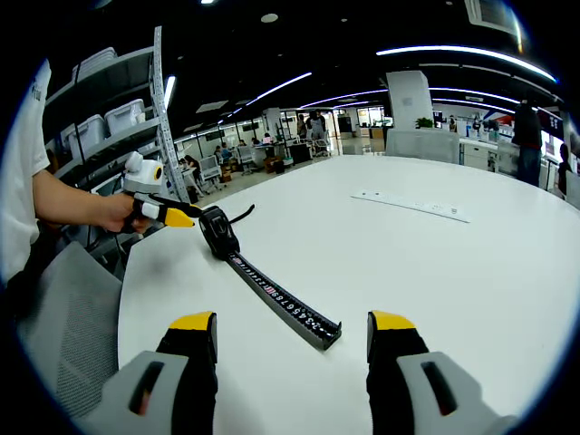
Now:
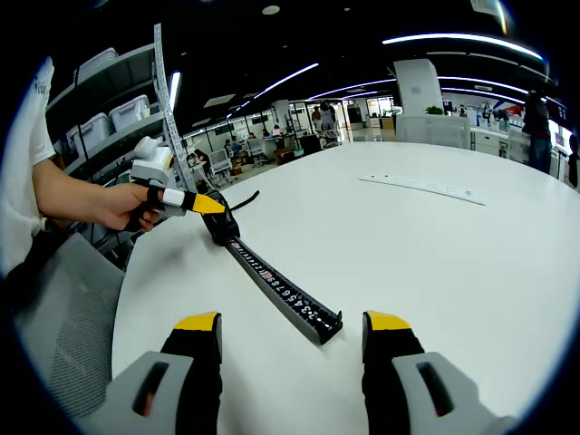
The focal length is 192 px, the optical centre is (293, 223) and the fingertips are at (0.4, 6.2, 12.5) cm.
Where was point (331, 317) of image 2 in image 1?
[332, 327]
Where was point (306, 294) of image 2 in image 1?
[309, 307]
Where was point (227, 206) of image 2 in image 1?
[227, 222]
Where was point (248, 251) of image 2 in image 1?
[250, 267]
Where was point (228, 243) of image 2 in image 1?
[229, 258]
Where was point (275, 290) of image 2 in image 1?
[280, 304]
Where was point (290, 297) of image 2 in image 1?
[294, 310]
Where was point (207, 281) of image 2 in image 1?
[209, 293]
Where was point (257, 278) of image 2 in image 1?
[262, 293]
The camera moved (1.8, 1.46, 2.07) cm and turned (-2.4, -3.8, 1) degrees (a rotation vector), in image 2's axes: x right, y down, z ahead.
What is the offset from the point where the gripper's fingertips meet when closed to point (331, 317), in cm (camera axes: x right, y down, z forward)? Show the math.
In image 1: (332, 327)
Lens distortion: too large to triangulate
Estimated depth: about 13.6 cm
Right of the camera: about 3.0 cm
Down from the camera: about 7.4 cm
From the fingertips = (right, down, depth) - fingertips = (3.0, 7.4, 13.6) - (0.4, 6.2, 12.5) = (2.6, 1.2, 1.1) cm
If I closed now, would that point be between the fingertips? maybe
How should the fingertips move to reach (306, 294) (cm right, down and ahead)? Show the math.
In image 1: (309, 307)
Lens distortion: small
With the camera's turn undone = (309, 307) rotated by (2.4, 3.8, -1) degrees = (323, 298)
Parallax in x = 323 - 306 = 17 px
Pixels from centre = 323 - 293 = 30 px
Depth = (focal length * move right - pixels from centre * move ahead) / parallax = (192 * 1.8 - 30 * 2.07) / 17 = (345.6 - 62.1) / 17 = 283.5 / 17 = 16.7 cm
Right of the camera: about 1.2 cm
Down from the camera: about 6.5 cm
From the fingertips = (right, down, depth) - fingertips = (1.2, 6.5, 16.7) - (0.4, 6.2, 12.5) = (0.8, 0.3, 4.2) cm
If I closed now, would that point be between the fingertips? no
